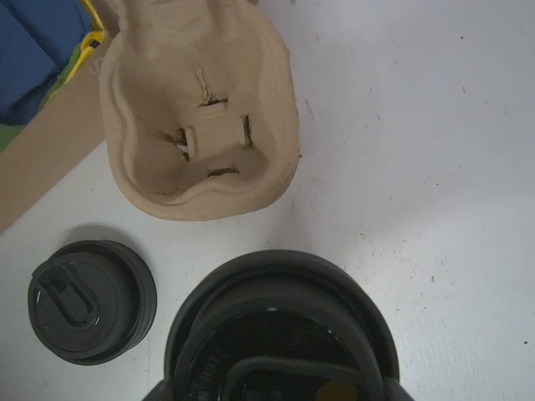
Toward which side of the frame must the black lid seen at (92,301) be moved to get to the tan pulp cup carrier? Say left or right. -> right
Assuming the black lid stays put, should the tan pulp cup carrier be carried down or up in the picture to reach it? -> down
